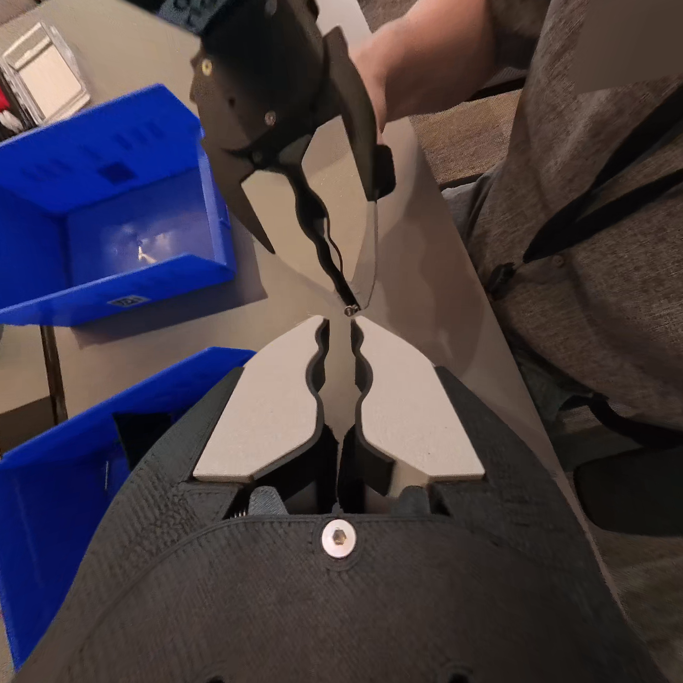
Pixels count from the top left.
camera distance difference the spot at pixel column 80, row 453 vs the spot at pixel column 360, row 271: 20.7 centimetres
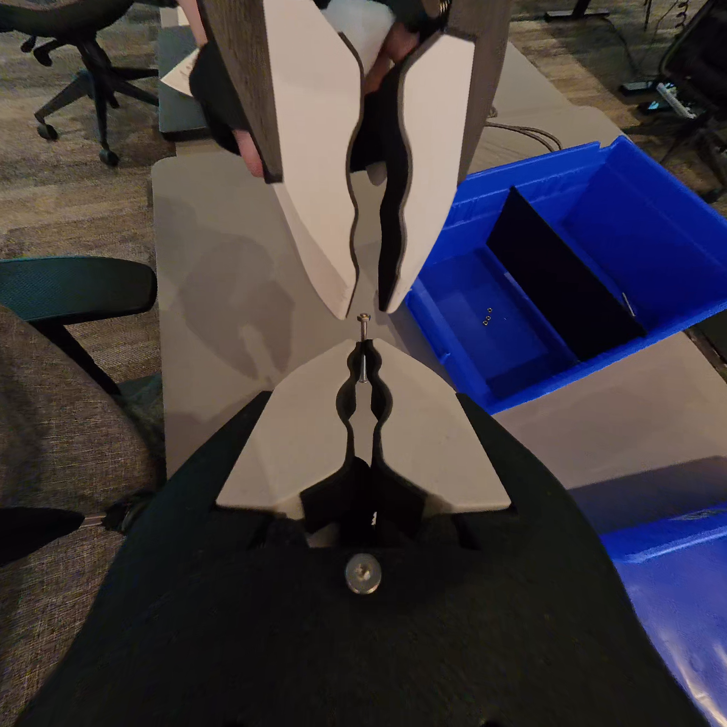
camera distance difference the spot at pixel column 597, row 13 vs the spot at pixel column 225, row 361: 215.8 centimetres
